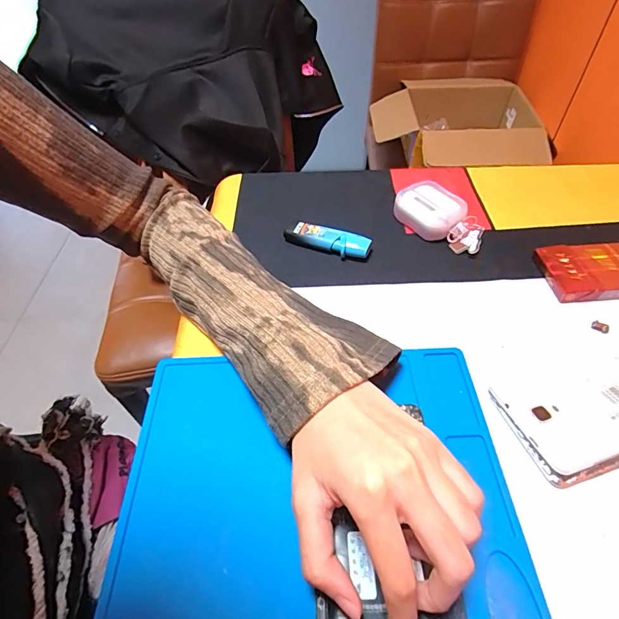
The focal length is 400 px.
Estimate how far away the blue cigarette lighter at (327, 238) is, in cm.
38.2
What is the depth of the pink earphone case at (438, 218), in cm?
39.2
